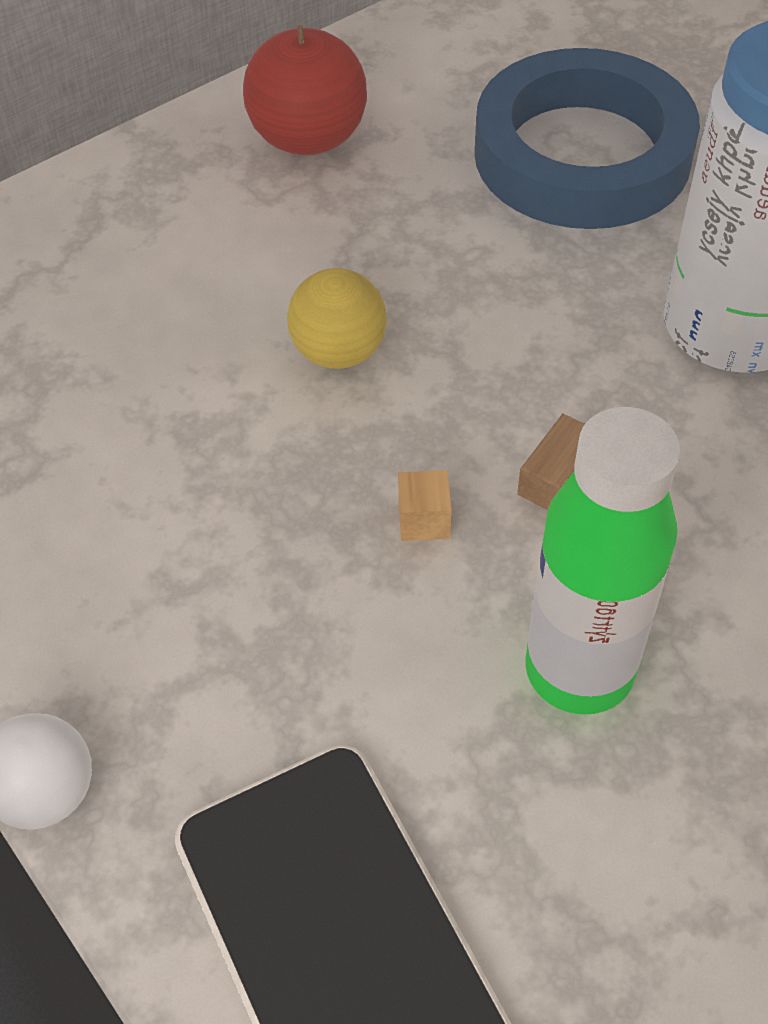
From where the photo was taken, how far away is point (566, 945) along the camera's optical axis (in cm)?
44.1

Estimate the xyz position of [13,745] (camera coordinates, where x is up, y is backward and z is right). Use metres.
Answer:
(-0.079, -0.444, -0.125)

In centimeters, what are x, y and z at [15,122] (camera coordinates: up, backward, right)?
(30.6, -103.2, -29.0)

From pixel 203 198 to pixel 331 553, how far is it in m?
0.225

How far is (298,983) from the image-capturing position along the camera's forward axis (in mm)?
428

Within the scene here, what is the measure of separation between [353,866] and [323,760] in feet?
0.134

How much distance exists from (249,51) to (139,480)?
0.695 meters

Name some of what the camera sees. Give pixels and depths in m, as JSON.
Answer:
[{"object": "ball", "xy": [336, 318], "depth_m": 0.558}, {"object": "bottle", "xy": [603, 562], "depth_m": 0.410}]

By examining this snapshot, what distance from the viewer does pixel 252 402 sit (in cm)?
58.1

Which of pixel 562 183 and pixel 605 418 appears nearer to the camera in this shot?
pixel 605 418

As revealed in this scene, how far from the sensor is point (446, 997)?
1.392ft

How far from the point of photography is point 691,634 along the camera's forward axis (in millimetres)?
510

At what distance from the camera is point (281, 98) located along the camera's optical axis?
634 millimetres

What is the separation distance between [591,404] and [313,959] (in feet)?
0.881

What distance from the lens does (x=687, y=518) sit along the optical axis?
1.777 ft

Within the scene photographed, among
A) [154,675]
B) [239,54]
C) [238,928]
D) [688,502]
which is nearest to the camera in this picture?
[238,928]

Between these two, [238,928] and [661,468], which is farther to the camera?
[238,928]

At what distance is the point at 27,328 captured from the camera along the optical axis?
0.609 meters
